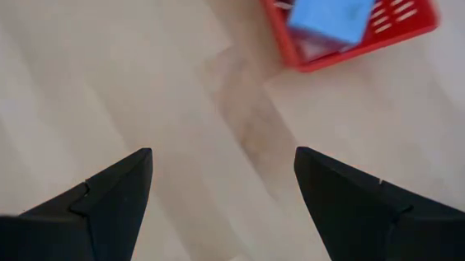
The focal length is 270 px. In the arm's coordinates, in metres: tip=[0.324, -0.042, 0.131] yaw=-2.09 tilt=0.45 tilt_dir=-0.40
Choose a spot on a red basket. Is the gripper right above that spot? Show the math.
Red basket: pixel (403, 20)
Going straight down, the gripper lands at: (222, 147)
Error right in the image ≈ 0.148 m
Error up in the image ≈ 0.105 m
Image right, in the arm's axes = (cos(yaw), sin(yaw)) = (cos(-2.09), sin(-2.09)) = (-0.496, -0.868)
Image up, in the arm's axes = (-sin(yaw), cos(yaw)) = (0.868, -0.496)
Move = error right × image right + error up × image up = 0.148 × (-0.496, -0.868) + 0.105 × (0.868, -0.496) = (0.018, -0.181) m
Target = tip + move = (0.324, -0.042) + (0.018, -0.181) = (0.342, -0.223) m
Distance to move = √(0.018² + (-0.181)²) = 0.182 m
Lined up (within 0.02 m)? 0.182 ≥ 0.02, so no
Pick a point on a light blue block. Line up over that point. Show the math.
Light blue block: pixel (335, 1)
Going straight down, the gripper lands at: (222, 147)
Error right in the image ≈ 0.084 m
Error up in the image ≈ 0.111 m
Image right, in the arm's axes = (cos(yaw), sin(yaw)) = (cos(-2.09), sin(-2.09)) = (-0.496, -0.868)
Image up, in the arm's axes = (-sin(yaw), cos(yaw)) = (0.868, -0.496)
Move = error right × image right + error up × image up = 0.084 × (-0.496, -0.868) + 0.111 × (0.868, -0.496) = (0.055, -0.128) m
Target = tip + move = (0.324, -0.042) + (0.055, -0.128) = (0.379, -0.170) m
Distance to move = √(0.055² + (-0.128)²) = 0.139 m
Lined up before the move (within 0.02 m)? 0.139 ≥ 0.02, so no
